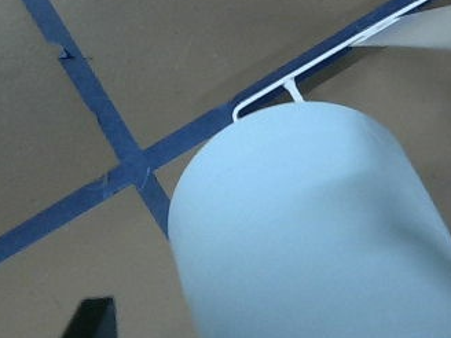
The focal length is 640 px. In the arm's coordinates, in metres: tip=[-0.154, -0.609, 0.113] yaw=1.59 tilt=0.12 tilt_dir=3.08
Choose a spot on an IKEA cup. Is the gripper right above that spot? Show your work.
IKEA cup: at (338, 285)
Going straight down, the gripper lands at: (307, 310)
Error right in the image ≈ 0.004 m
Error up in the image ≈ 0.016 m
Image right, in the arm's axes = (cos(yaw), sin(yaw)) = (cos(1.59), sin(1.59)) = (-0.019, 1.000)
Image up, in the arm's axes = (-sin(yaw), cos(yaw)) = (-1.000, -0.019)
Move = error right · image right + error up · image up = 0.004 · (-0.019, 1.000) + 0.016 · (-1.000, -0.019) = (-0.016, 0.004) m
New position = tip + move = (-0.154, -0.609) + (-0.016, 0.004) = (-0.170, -0.605) m
Length of the move = √((-0.016)² + 0.004²) = 0.016 m
Lined up (within 0.02 m)? 0.016 < 0.02, so yes
